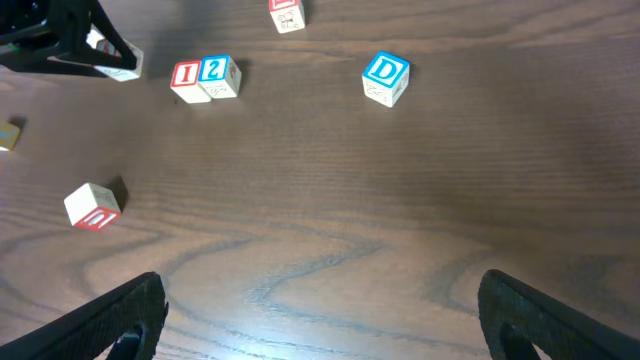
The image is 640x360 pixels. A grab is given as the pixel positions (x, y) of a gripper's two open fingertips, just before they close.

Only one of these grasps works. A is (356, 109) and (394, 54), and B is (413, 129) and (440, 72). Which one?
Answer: A

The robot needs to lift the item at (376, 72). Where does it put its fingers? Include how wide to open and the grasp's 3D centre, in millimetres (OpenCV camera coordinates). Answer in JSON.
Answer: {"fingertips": [[362, 115], [396, 53]], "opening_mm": 71, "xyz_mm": [57, -87, 295]}

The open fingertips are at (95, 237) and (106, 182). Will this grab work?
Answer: Yes

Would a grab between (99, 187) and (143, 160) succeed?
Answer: No

